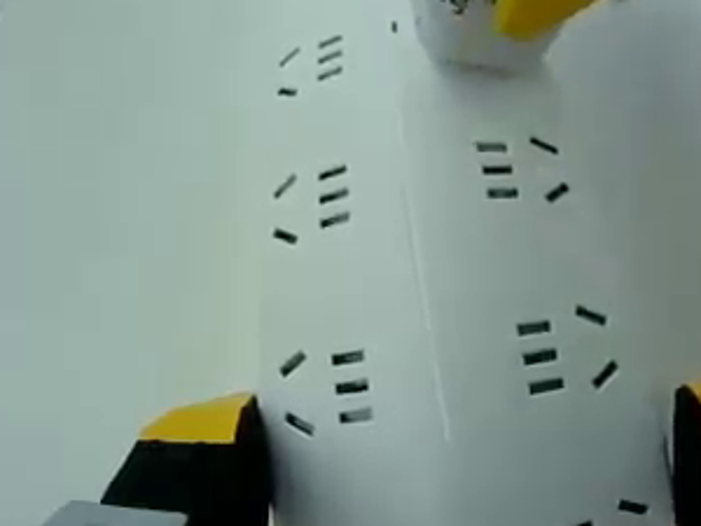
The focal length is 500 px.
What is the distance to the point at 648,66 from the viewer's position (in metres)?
0.14

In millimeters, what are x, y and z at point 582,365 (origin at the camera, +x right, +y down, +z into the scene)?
(47, 23, 94)

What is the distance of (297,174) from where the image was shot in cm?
12.4

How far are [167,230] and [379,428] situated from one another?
102 mm

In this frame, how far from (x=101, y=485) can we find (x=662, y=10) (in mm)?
270

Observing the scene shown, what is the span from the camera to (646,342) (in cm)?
11.6

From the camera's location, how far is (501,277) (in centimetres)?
10.1

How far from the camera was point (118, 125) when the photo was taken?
0.604 ft

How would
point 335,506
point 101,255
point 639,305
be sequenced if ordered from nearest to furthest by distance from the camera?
1. point 335,506
2. point 639,305
3. point 101,255

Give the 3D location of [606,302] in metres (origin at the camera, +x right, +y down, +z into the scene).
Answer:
(0.056, 0.011, 0.099)

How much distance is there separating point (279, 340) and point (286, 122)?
0.190 ft

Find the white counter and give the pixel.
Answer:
[40, 99]

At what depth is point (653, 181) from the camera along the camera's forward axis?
0.424 feet

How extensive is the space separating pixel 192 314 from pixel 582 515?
4.68 inches

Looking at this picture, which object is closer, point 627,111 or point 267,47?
point 627,111

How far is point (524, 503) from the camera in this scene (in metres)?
0.09

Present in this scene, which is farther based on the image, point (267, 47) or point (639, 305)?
point (267, 47)

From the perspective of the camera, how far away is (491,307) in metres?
0.10
